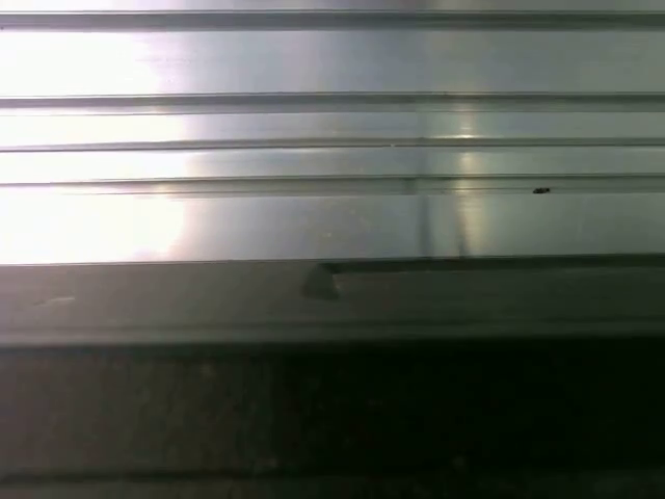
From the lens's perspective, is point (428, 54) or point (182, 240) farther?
point (182, 240)

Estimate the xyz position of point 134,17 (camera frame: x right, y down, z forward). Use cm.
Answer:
(-9.3, -11.3, 19.4)

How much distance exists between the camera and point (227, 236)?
0.235m

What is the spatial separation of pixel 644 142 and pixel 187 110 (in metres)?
0.235

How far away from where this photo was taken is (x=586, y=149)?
0.700ft

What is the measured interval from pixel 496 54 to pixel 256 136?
124 mm

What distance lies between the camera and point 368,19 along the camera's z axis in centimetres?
19.8

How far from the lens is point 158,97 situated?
0.197 metres

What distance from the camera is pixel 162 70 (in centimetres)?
19.6

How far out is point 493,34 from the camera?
20.0cm

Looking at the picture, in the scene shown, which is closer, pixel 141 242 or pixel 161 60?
pixel 161 60

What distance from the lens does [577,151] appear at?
0.213 m

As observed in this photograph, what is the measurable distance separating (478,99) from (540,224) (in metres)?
0.090

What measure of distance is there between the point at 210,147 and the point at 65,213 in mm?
83

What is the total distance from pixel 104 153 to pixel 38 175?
0.115 feet

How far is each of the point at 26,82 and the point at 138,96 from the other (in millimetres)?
53

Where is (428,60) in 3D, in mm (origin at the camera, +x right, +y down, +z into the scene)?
(48, -94, 200)

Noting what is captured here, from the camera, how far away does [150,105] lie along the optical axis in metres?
0.200

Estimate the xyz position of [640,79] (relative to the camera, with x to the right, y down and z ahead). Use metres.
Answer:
(0.155, -0.087, 0.203)

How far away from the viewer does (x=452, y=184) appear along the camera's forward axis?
0.220 meters
